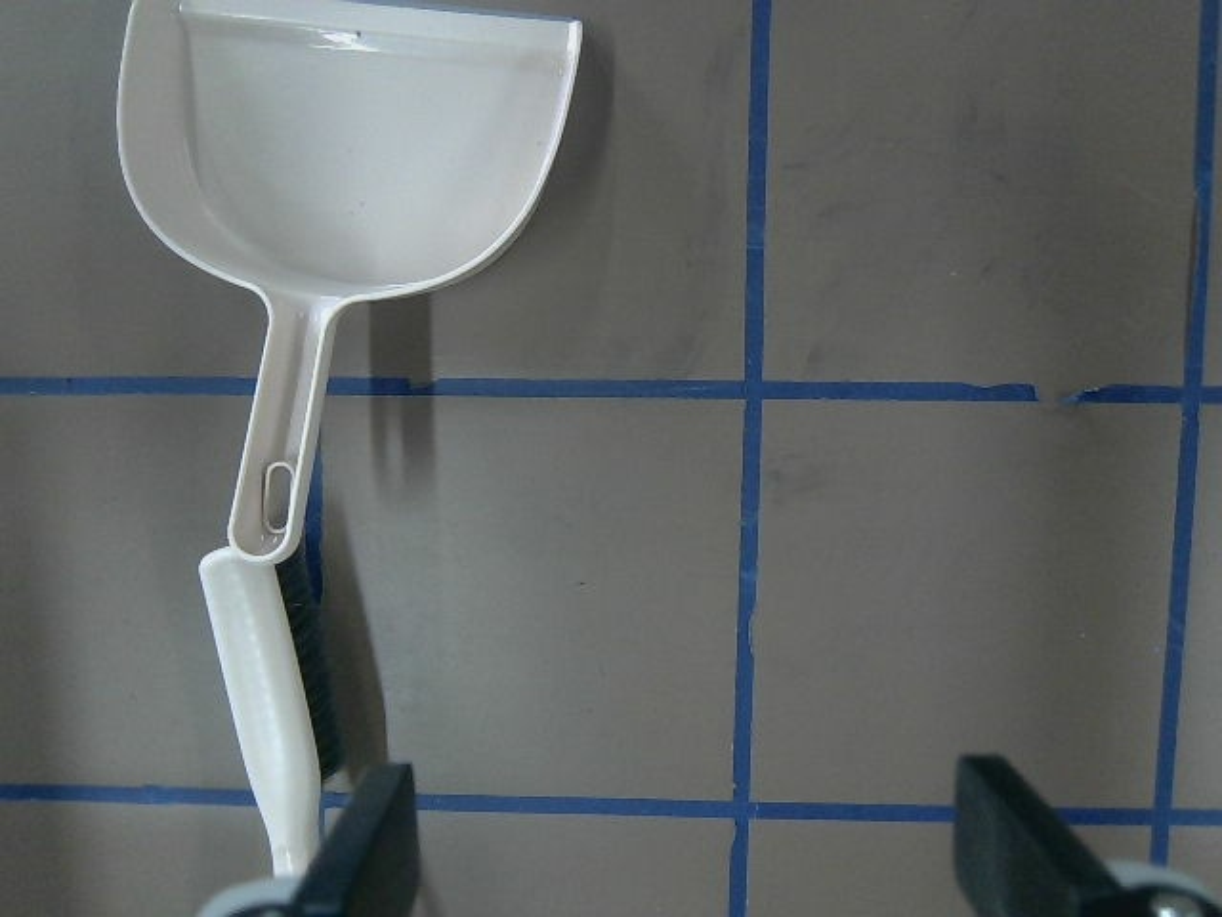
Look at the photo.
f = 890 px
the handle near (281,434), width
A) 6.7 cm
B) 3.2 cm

B) 3.2 cm

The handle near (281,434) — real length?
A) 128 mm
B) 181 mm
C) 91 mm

A) 128 mm

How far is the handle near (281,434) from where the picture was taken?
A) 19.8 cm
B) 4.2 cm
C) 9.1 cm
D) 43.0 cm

D) 43.0 cm

